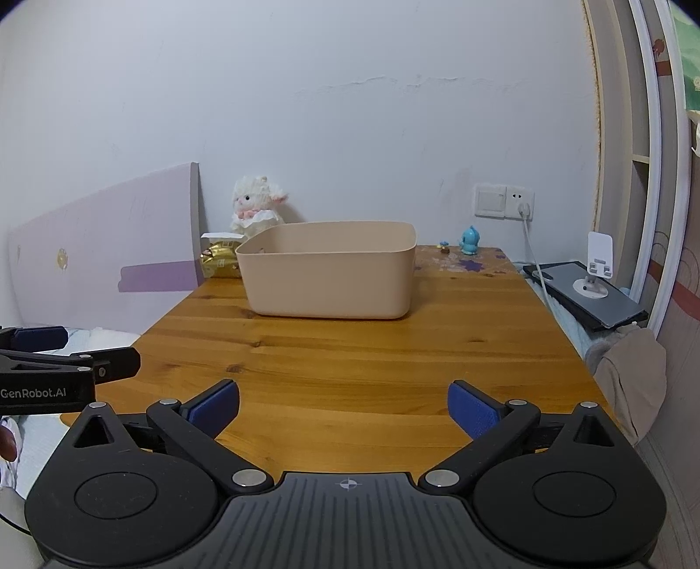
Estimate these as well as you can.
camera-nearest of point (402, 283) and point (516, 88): Point (402, 283).
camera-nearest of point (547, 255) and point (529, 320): Point (529, 320).
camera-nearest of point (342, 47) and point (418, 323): Point (418, 323).
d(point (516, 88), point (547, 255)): 0.489m.
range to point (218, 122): 0.791m.
